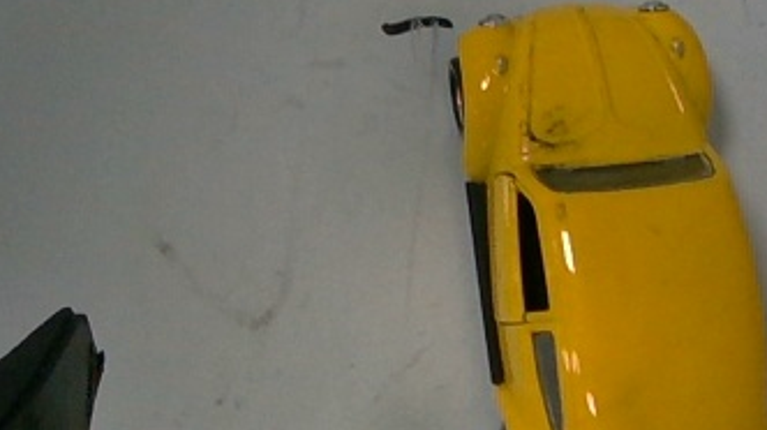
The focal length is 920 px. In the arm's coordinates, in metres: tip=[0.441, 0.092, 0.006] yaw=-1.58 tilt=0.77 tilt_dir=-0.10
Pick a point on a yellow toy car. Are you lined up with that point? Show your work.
Yellow toy car: pixel (620, 297)
Where the gripper would land if it went straight down: (346, 326)
Gap right in the picture ≈ 0.039 m
Gap up in the picture ≈ 0.005 m
Picture right, in the arm's axes = (cos(yaw), sin(yaw)) = (cos(-1.58), sin(-1.58)) = (-0.009, -1.000)
Picture up, in the arm's axes = (-sin(yaw), cos(yaw)) = (1.000, -0.009)
Move = gap right * picture right + gap up * picture up = 0.039 * (-0.009, -1.000) + 0.005 * (1.000, -0.009) = (0.005, -0.039) m
Goal = tip + move = (0.441, 0.092) + (0.005, -0.039) = (0.446, 0.053) m
Length of the move = sqrt(0.005^2 + (-0.039)^2) = 0.039 m
Lined up (within 0.02 m)? 0.039 >= 0.02, so no
